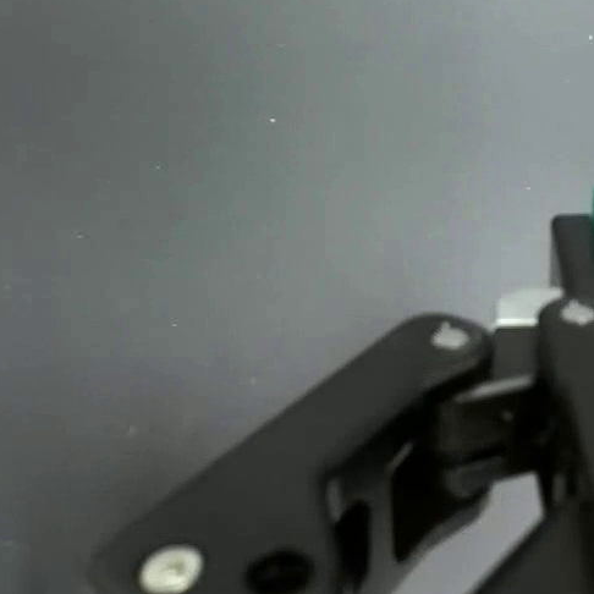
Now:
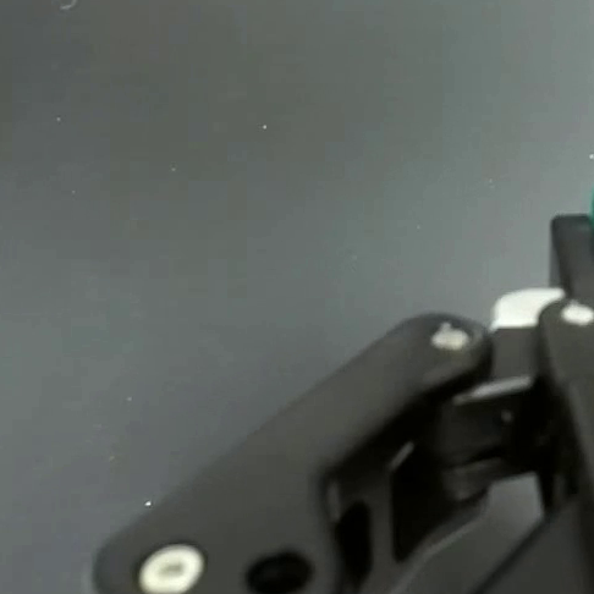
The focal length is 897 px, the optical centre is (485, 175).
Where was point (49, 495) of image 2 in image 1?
out of view
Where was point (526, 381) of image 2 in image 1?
on the gripper
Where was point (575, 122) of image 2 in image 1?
[252, 87]
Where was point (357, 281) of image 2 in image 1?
[18, 318]
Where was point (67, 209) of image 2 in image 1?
out of view
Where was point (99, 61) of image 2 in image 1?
out of view
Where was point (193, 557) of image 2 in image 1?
on the gripper
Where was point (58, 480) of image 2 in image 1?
out of view
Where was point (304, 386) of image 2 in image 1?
out of view
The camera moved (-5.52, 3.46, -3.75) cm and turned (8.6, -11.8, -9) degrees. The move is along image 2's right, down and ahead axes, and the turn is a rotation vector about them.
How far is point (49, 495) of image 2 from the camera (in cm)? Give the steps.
In image 1: out of view, so can't triangulate
Depth ≈ 35.4 cm
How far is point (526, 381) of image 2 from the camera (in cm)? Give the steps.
In image 1: it moves with the camera, so can't triangulate
Depth ≈ 12.0 cm
